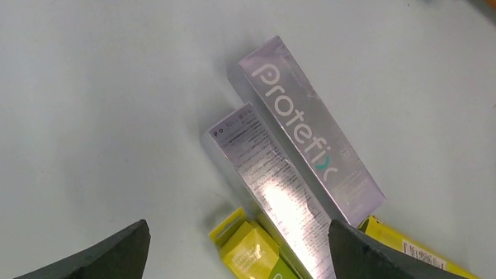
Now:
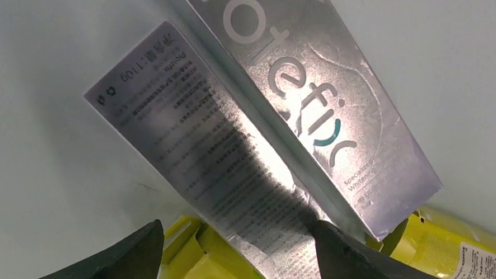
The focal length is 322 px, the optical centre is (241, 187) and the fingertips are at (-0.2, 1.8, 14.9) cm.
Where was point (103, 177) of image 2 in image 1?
[192, 184]
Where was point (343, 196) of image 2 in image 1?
[332, 198]
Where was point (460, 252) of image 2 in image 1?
[403, 245]
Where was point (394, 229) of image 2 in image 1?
[362, 224]
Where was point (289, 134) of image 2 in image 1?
[303, 161]
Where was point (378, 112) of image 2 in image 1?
[348, 155]
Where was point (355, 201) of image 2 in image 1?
[338, 202]
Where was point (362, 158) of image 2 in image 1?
[341, 178]
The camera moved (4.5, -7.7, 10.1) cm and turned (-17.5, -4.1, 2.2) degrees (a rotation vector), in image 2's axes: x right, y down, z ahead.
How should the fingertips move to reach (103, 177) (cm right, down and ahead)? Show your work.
Same point in image 1: (192, 184)
Lens distortion: small
Corrected for the turn = (192, 184) rotated by (17.5, 4.1, -2.2) degrees = (212, 84)
Disparity in x = 212 − 103 = 109 px
Pixels from centre = 212 − 241 = -29 px
Depth = (focal length × move right − pixels from centre × move ahead) ÷ disparity = (322 × 4.5 − (-29) × 10.1) ÷ 109 = (1449 − (-292.9)) ÷ 109 = 1741.9 ÷ 109 = 16.0 cm
Right of the camera = (x − centre x) × depth ÷ focal length = (103 − 241) × 16.0 ÷ 322 = -6.9 cm
Down from the camera = (y − centre y) × depth ÷ focal length = (177 − 187) × 16.0 ÷ 322 = -0.5 cm
Offset = (right, down, depth) − fingertips = (-6.9, -0.5, 16.0) − (-0.2, 1.8, 14.9) = (-6.7, -2.3, 1.1) cm
Between the fingers? no
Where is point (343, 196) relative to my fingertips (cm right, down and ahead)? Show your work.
Same point in image 1: (332, 198)
Lens distortion: small
Corrected for the turn = (332, 198) rotated by (17.5, 4.1, -2.2) degrees = (360, 92)
Disparity in y = 92 − 196 = -104 px
Pixels from centre = 92 − 187 = -95 px
Depth = (focal length × move down − pixels from centre × move ahead) ÷ disparity = (322 × (-7.7) − (-95) × 10.1) ÷ (-104) = (-2479.4 − (-959.5)) ÷ (-104) = -1519.9 ÷ (-104) = 14.6 cm
Right of the camera = (x − centre x) × depth ÷ focal length = (343 − 241) × 14.6 ÷ 322 = 4.6 cm
Down from the camera = (y − centre y) × depth ÷ focal length = (196 − 187) × 14.6 ÷ 322 = 0.4 cm
Offset = (right, down, depth) − fingertips = (4.6, 0.4, 14.6) − (-0.2, 1.8, 14.9) = (4.8, -1.4, -0.3) cm
Between the fingers? maybe
